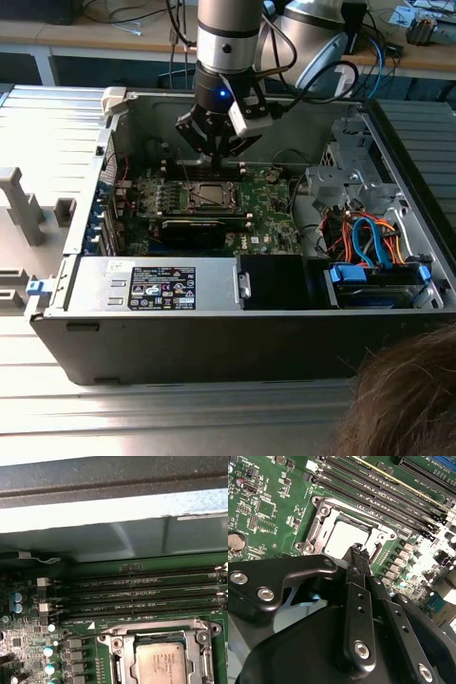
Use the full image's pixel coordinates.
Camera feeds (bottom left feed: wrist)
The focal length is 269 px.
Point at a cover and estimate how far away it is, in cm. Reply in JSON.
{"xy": [197, 662], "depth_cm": 21.6}
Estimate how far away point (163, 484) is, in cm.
7.4
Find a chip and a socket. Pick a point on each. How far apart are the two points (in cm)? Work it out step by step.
Chip: at (161, 666), depth ≈ 21.5 cm
Socket: at (111, 659), depth ≈ 21.8 cm
Difference in the image plane ≈ 4.2 cm
Depth difference = 21.8 - 21.5 = 0.3 cm
Straight-line distance = √(difference in the image plane² + depth difference²) = √(4.2² + 0.3²) = 4.2 cm
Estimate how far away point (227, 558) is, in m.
0.220
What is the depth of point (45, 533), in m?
0.145
